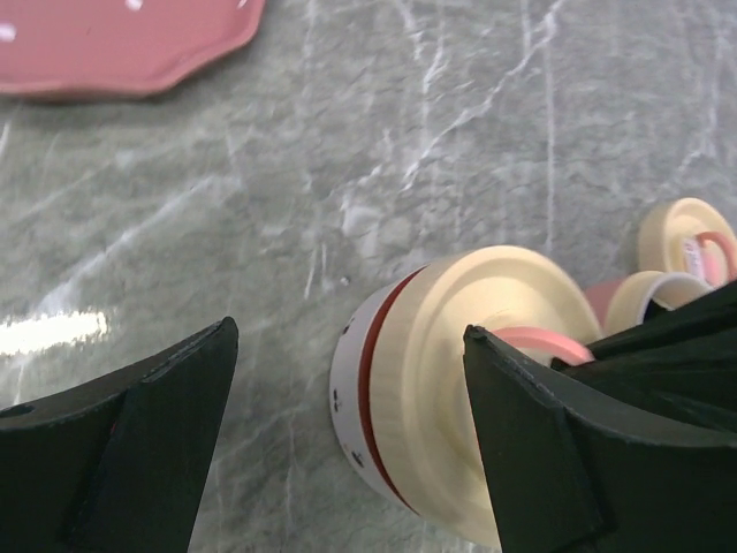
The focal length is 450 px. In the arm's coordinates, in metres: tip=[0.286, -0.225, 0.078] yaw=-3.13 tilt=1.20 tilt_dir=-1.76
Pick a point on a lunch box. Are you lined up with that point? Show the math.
Lunch box: at (380, 403)
Spot straight below the gripper: (287, 352)
Offset right in the image ~ 0.016 m
Offset up in the image ~ -0.022 m
Image right, in the arm's axes = (cos(yaw), sin(yaw)) = (cos(-3.13), sin(-3.13)) = (-1.000, -0.012)
Image up, in the arm's axes = (-sin(yaw), cos(yaw)) = (0.012, -1.000)
Move = offset right * image right + offset up * image up = 0.016 * (-1.000, -0.012) + (-0.022) * (0.012, -1.000) = (-0.016, 0.022) m
Goal = tip + move = (0.286, -0.225) + (-0.016, 0.022) = (0.270, -0.203) m
Distance to move = sqrt((-0.016)**2 + 0.022**2) = 0.027 m
Lined up (within 0.02 m)? 0.027 >= 0.02, so no
